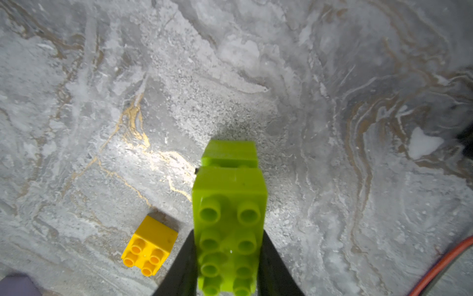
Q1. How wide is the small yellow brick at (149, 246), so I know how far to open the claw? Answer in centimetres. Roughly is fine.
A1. 3 cm

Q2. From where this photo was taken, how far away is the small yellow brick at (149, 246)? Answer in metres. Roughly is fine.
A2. 0.13 m

